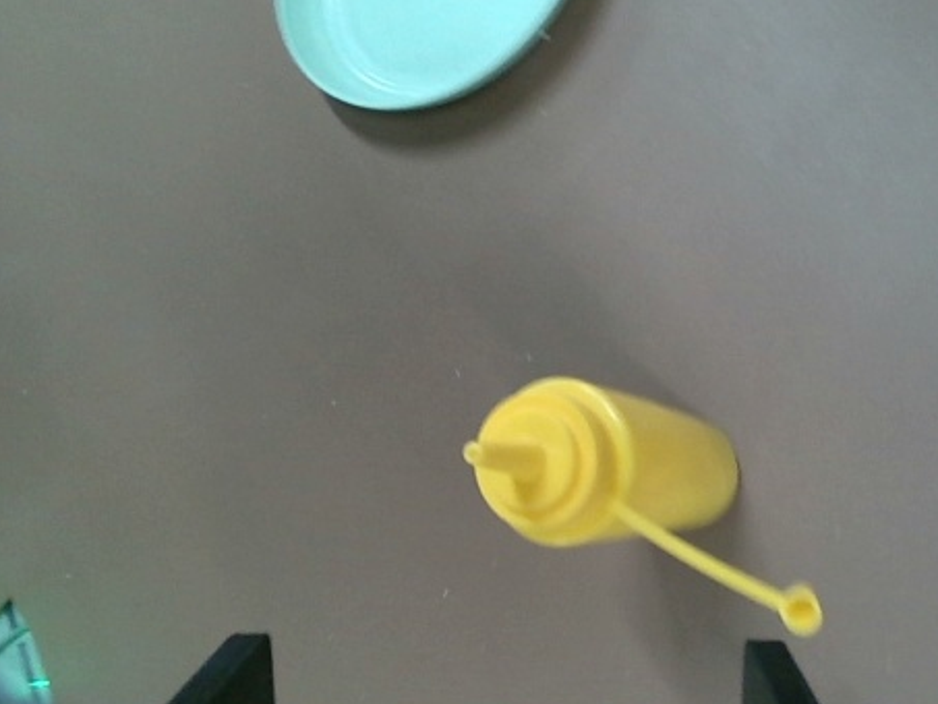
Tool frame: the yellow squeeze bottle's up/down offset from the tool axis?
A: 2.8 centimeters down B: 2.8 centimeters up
B
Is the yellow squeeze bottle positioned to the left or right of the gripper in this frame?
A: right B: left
A
